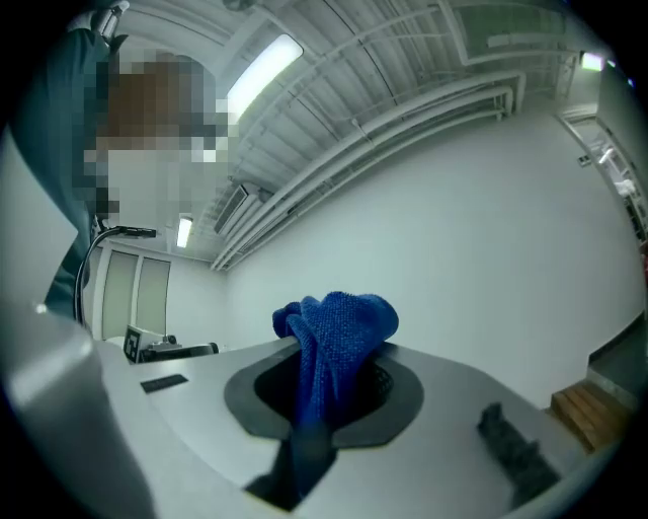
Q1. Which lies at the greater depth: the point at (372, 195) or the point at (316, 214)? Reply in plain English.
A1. Of the two, the point at (372, 195) and the point at (316, 214), the farther is the point at (316, 214).

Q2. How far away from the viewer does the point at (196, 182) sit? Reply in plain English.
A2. The scene depth at the point at (196, 182) is 5.0 feet.

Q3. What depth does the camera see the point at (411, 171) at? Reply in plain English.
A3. Along the camera's viewing axis, the point at (411, 171) is 4.0 feet out.

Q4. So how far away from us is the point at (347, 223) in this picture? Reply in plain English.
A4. Relative to the camera, the point at (347, 223) sits at a depth of 5.2 feet.

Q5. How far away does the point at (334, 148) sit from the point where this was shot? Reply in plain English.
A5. Seen from the camera, the point at (334, 148) lies at a depth of 3.9 feet.

